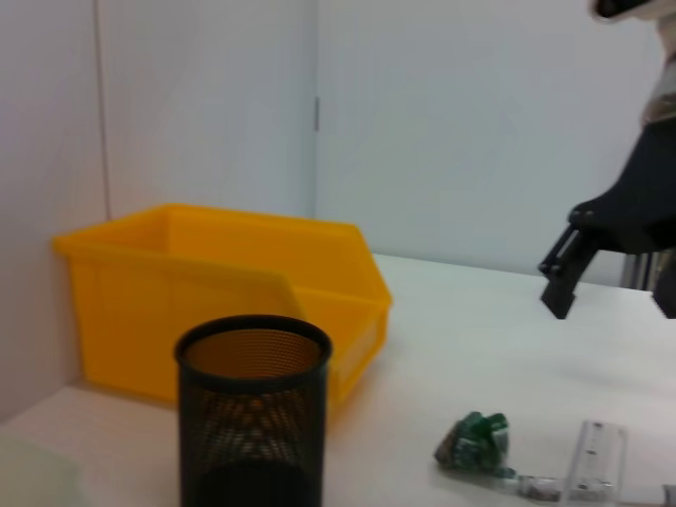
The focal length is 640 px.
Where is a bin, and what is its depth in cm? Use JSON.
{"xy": [212, 286], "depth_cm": 42.5}
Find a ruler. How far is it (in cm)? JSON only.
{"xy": [592, 476], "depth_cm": 39.9}
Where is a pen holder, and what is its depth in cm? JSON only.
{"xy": [255, 424], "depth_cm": 31.0}
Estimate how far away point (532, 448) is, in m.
0.439
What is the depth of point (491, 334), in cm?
62.4
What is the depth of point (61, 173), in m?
0.468
